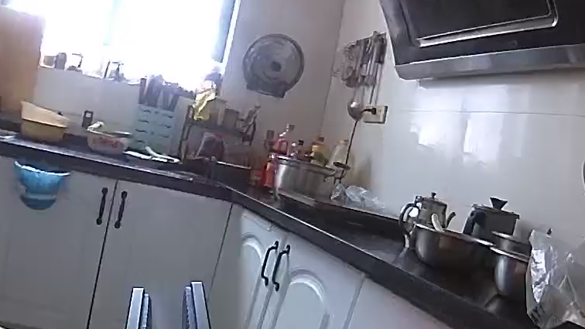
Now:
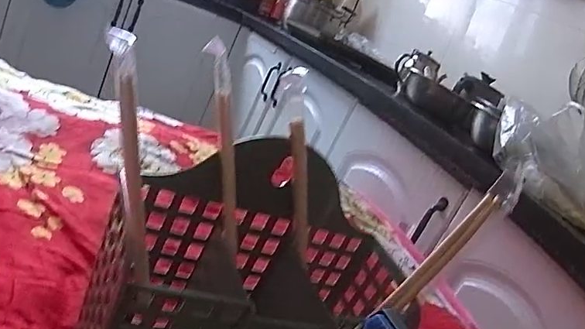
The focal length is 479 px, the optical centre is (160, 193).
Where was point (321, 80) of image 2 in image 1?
[322, 257]
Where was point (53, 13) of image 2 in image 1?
[35, 216]
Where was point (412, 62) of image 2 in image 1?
[416, 211]
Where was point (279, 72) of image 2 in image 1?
[278, 252]
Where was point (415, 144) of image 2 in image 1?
[436, 316]
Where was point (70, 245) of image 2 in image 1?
out of view
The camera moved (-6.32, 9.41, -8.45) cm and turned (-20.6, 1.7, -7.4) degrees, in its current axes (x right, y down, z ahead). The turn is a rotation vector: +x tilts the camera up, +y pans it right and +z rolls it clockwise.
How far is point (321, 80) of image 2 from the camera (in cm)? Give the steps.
Same point in image 1: (322, 257)
Lens distortion: too large to triangulate
Estimated depth ≈ 112.9 cm
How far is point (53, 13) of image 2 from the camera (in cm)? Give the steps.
Same point in image 1: (35, 216)
Lens distortion: too large to triangulate
Estimated depth ≈ 154.7 cm
